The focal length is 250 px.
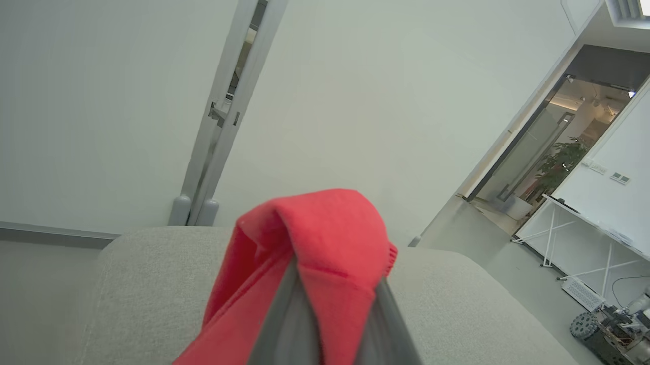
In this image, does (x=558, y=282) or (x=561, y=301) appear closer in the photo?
(x=561, y=301)

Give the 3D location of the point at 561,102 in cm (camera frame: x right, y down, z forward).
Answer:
(352.3, -146.5, 356.2)

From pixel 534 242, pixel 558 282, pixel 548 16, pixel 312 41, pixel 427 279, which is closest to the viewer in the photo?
pixel 312 41

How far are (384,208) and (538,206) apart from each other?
3.35m

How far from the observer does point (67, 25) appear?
1.367ft

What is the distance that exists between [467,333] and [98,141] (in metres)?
0.91

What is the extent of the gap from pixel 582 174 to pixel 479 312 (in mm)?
3588

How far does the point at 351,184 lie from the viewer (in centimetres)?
84.1

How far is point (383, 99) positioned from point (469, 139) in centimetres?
42.6

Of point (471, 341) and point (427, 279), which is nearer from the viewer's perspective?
point (471, 341)

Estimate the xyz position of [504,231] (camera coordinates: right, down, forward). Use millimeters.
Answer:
(2506, 431, 3444)

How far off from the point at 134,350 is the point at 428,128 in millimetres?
879

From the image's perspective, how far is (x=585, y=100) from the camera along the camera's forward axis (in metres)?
3.33

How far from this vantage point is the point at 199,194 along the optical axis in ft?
2.28

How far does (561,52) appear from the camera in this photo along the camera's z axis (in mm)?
832

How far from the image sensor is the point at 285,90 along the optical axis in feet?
2.01

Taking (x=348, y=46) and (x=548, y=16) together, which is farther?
(x=548, y=16)

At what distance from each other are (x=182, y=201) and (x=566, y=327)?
104.02 inches

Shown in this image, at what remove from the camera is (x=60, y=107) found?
481 mm

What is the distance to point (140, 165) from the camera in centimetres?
60.0

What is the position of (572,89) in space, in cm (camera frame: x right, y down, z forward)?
(361.2, -162.2, 346.4)

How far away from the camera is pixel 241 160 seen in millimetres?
682

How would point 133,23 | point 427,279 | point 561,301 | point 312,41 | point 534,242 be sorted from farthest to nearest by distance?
point 534,242
point 561,301
point 427,279
point 312,41
point 133,23
